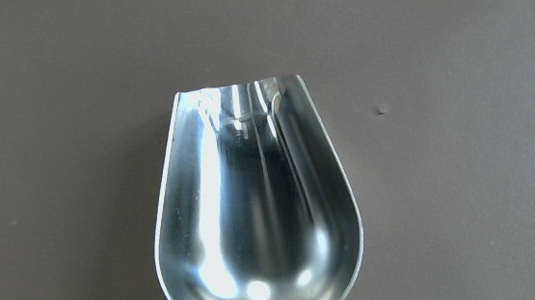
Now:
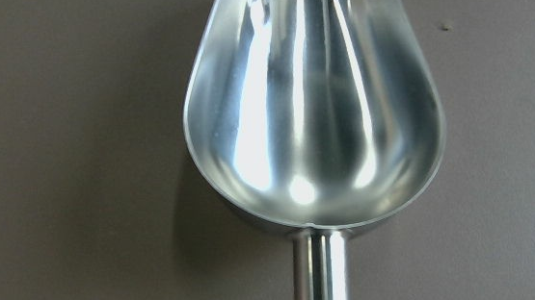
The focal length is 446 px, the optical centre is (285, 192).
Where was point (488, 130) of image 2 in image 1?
[426, 199]
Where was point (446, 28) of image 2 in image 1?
[381, 112]
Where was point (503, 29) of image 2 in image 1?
[431, 103]
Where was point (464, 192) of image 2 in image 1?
[411, 258]
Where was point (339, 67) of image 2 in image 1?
[289, 174]
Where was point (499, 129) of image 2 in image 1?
[436, 196]
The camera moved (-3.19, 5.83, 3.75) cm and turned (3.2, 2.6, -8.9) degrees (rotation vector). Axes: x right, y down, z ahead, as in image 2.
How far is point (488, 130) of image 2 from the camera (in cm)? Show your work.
In image 1: (426, 199)
Lens distortion: small
Without the rotation = (426, 199) rotated by (-3.2, -2.6, 8.9) degrees = (400, 244)
Disparity in y = 244 - 130 = 114 px
Pixels from centre = 244 - 192 = 52 px
Depth = (focal length * move down - pixels from centre * move ahead) / disparity = (446 * 5.83 - 52 * 3.75) / 114 = (2600.18 - 195) / 114 = 2405.18 / 114 = 21.1 cm
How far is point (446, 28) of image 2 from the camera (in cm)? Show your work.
In image 1: (381, 112)
Lens distortion: small
Without the rotation = (381, 112) rotated by (-3.2, -2.6, 8.9) degrees = (369, 152)
Disparity in y = 152 - 28 = 124 px
Pixels from centre = 152 - 192 = -40 px
Depth = (focal length * move down - pixels from centre * move ahead) / disparity = (446 * 5.83 - (-40) * 3.75) / 124 = (2600.18 - (-150)) / 124 = 2750.18 / 124 = 22.2 cm
